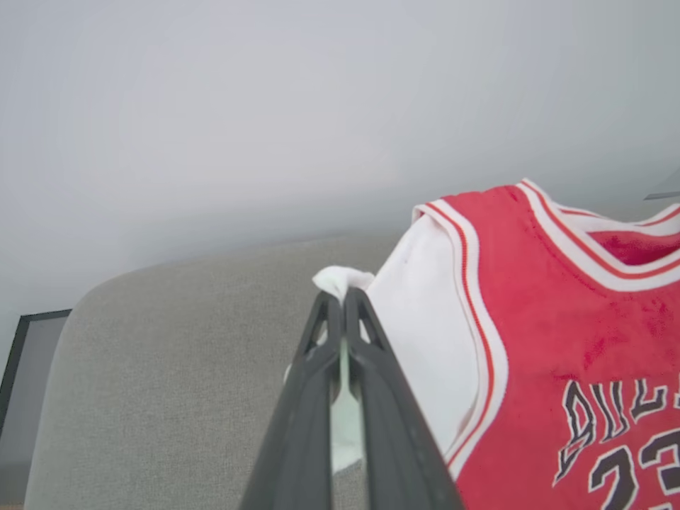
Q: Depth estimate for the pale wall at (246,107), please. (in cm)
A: 40.0 centimeters.
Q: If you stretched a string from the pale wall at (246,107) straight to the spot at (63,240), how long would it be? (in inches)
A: ~16.2 inches
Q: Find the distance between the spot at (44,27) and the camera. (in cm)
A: 31.0 centimeters from the camera.
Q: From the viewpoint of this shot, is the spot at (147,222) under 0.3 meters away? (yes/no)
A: no
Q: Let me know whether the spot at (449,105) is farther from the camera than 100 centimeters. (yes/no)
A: no
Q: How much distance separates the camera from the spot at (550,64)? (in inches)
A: Roughly 15.1 inches.
